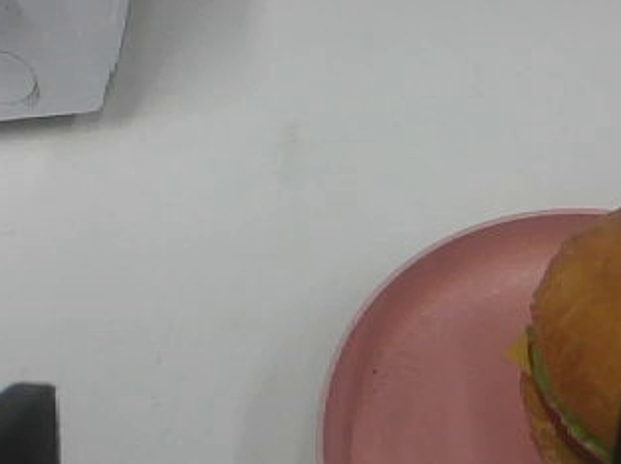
Q1. how far away is pixel <358, 409> from the camera in this shot
Write numbers in words.
A1. three hundred ninety millimetres

Q2. Depth estimate for pixel <199, 52>, please. Write numbers in words.
A2. five hundred seventy-seven millimetres

Q3. In three-dimensional space, how far apart are pixel <106, 280> and pixel <346, 383>? Write numbers in words.
A3. one hundred forty millimetres

Q4. How much is the distance from pixel <199, 52> to pixel <417, 125>? Write numbers in words.
A4. one hundred forty-five millimetres

Q5. please estimate depth for pixel <566, 443>
Write numbers in words.
A5. three hundred forty millimetres

